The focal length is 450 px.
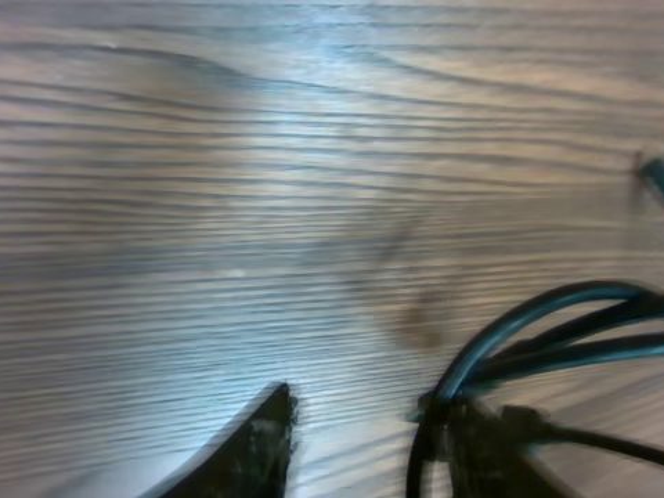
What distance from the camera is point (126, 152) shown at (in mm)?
160

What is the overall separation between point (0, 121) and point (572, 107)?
21.7 centimetres

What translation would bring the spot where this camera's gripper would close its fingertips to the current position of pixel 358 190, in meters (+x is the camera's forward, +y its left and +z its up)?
(0.087, -0.003, 0.058)

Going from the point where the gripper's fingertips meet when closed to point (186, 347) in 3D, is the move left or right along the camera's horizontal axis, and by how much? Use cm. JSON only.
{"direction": "left", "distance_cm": 6.5}

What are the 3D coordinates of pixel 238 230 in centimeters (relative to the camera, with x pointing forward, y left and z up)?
(17.6, 3.5, 0.7)

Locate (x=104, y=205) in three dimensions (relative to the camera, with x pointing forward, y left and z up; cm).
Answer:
(16.3, 7.8, 1.5)

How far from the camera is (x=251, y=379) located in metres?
0.194

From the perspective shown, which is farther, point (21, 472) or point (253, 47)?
point (21, 472)

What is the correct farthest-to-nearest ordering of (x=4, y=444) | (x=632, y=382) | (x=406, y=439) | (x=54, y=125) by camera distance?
(x=632, y=382)
(x=406, y=439)
(x=4, y=444)
(x=54, y=125)

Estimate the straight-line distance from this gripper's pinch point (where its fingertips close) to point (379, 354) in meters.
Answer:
0.112

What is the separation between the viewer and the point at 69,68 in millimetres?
150

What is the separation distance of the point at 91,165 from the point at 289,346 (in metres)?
0.100

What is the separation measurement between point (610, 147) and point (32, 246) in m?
0.243

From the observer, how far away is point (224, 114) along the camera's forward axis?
0.163m

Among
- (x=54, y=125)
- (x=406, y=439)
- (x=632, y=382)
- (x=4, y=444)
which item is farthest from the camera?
(x=632, y=382)

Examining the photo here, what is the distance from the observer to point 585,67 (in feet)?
0.619

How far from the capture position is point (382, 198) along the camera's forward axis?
0.185 meters

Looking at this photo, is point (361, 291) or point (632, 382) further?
point (632, 382)

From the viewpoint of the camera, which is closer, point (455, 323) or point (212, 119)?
point (212, 119)

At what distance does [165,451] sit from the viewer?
19.5 cm

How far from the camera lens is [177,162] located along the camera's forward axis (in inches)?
6.47

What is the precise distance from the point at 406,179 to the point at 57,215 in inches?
5.00

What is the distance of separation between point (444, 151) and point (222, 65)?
9.2 cm

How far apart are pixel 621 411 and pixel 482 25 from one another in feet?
0.777

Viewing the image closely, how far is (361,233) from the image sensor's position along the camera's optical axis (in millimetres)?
187

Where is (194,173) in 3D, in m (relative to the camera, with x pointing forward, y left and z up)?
(0.167, 0.049, 0.027)

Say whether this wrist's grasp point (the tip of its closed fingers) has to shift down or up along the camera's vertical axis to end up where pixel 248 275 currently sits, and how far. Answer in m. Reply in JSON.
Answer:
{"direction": "up", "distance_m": 0.023}
